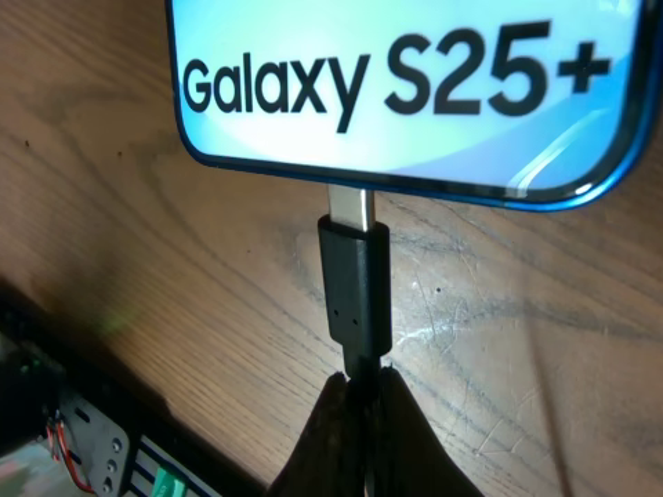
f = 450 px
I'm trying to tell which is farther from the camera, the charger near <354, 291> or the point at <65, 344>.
Between the point at <65, 344> and the charger near <354, 291>, the one that lies farther from the camera is the point at <65, 344>.

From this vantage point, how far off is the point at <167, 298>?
In camera coordinates, the point at <167, 298> has a depth of 29.9 cm.

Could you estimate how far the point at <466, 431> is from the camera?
Seen from the camera, the point at <466, 431> lies at a depth of 22.3 cm.

